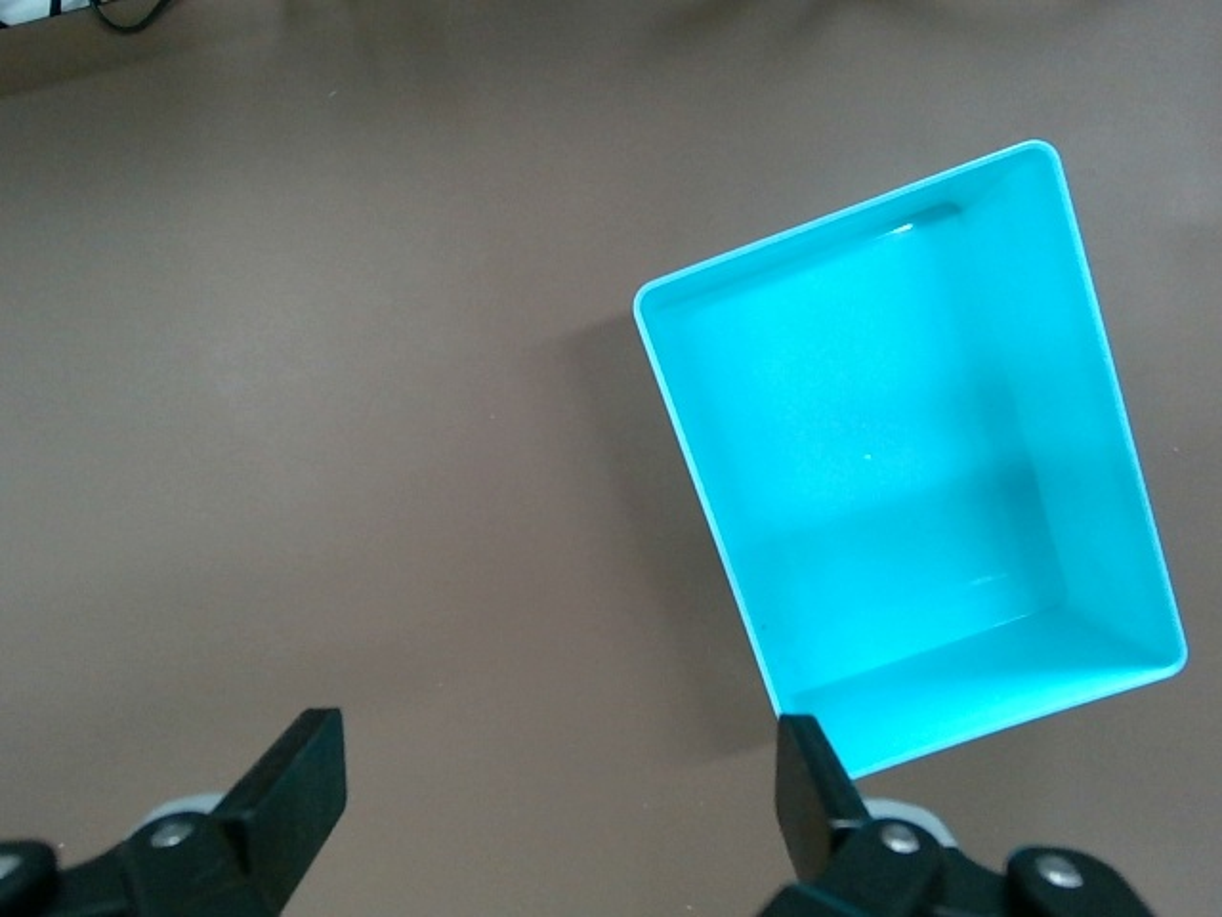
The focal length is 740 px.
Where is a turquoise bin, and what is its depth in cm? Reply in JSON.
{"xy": [888, 377], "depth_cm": 50.8}
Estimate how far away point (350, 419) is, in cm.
52.1
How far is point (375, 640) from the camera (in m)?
0.54
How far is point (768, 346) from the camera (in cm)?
50.8
